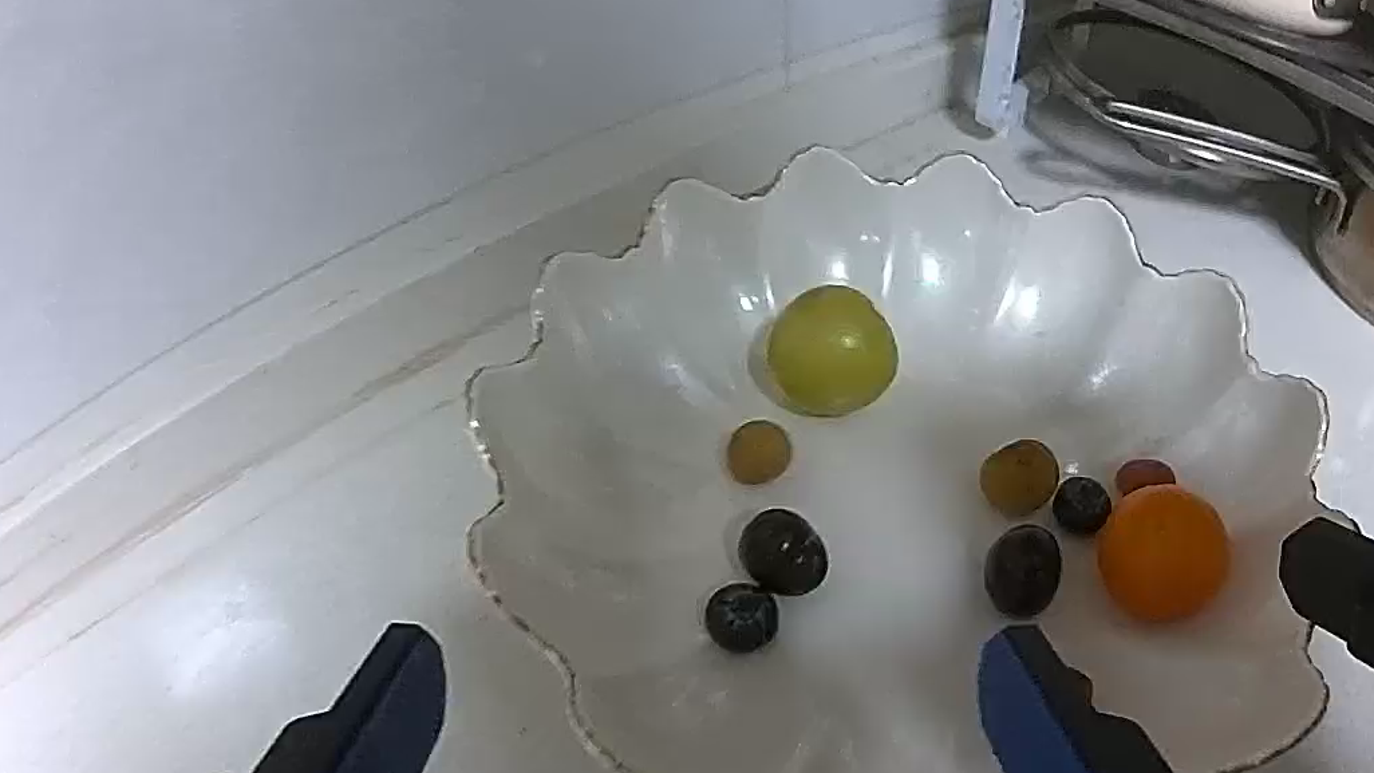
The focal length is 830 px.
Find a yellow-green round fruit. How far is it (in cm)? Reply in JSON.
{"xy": [828, 348], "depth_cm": 28.1}
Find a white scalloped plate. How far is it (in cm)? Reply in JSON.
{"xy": [843, 742], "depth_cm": 22.6}
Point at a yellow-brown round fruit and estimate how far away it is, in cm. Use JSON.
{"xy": [1022, 476], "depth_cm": 26.8}
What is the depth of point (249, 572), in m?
0.281
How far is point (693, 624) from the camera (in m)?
0.251
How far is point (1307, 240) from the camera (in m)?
0.414
